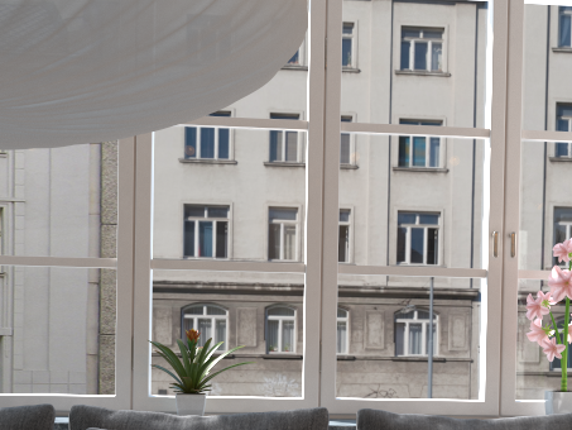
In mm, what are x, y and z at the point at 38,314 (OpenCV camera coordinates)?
(-12913, 5252, 59674)

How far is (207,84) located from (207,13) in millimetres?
243

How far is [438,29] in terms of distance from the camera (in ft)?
191

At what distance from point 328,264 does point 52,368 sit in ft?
187

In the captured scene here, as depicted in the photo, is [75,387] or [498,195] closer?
[498,195]

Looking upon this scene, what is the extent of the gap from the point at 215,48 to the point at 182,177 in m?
59.3

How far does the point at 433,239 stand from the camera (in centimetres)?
5733

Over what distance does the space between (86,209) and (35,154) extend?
12.6ft

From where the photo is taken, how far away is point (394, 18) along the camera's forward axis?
193 ft

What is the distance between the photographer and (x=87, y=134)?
6.64ft

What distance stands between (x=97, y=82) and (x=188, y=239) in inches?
2314

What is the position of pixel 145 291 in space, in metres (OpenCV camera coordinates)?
(-0.51, 0.28, 4.15)

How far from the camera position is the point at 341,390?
57350mm

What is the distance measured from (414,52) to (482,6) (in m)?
4.08

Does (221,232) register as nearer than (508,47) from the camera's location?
No

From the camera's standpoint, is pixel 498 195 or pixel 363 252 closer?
pixel 498 195

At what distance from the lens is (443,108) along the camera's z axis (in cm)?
5794

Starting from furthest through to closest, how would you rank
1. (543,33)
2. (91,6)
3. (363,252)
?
(363,252) > (543,33) > (91,6)

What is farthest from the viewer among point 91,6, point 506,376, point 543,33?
point 543,33

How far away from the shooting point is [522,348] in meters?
52.9

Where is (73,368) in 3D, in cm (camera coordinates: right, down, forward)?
(-1107, 804, 5903)

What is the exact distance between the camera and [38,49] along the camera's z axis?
1529mm

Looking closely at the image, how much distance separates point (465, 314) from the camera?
56.3 m
